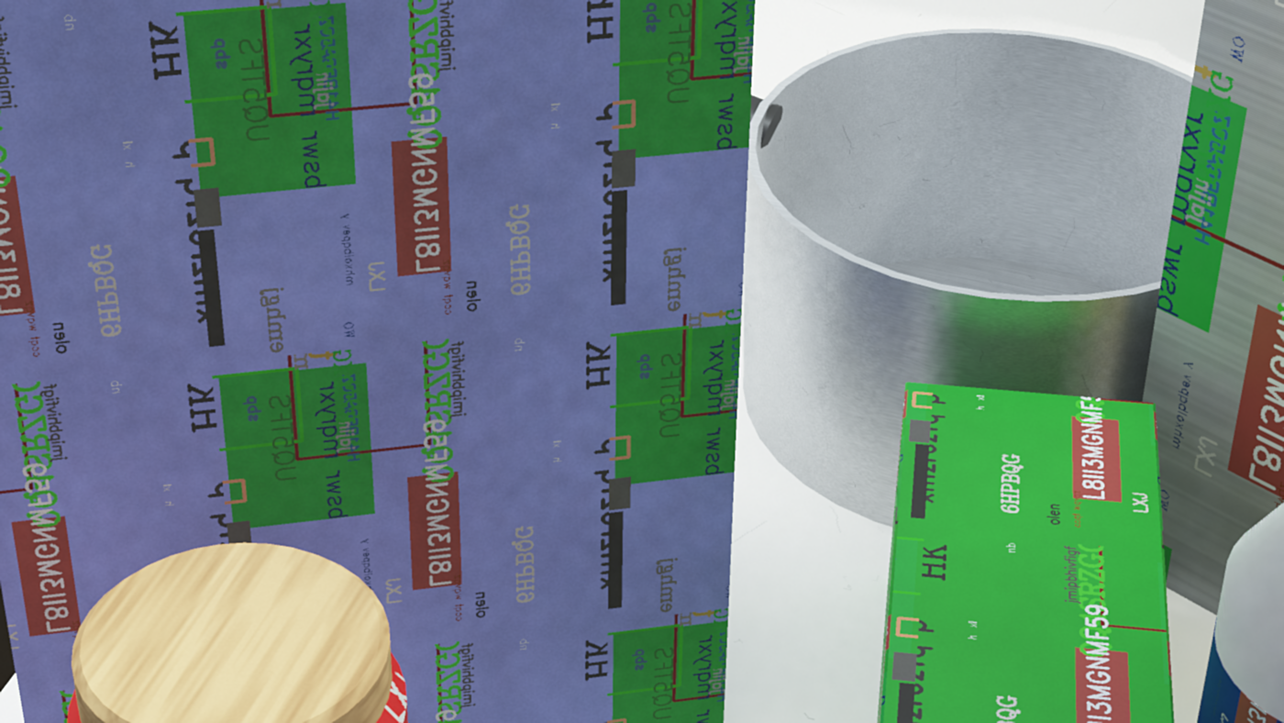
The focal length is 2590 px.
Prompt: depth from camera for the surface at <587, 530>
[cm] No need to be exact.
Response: 70 cm

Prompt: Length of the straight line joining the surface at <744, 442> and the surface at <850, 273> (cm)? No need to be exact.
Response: 10 cm

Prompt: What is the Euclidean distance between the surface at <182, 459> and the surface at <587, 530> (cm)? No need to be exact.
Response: 11 cm

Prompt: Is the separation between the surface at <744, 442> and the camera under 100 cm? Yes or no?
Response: yes

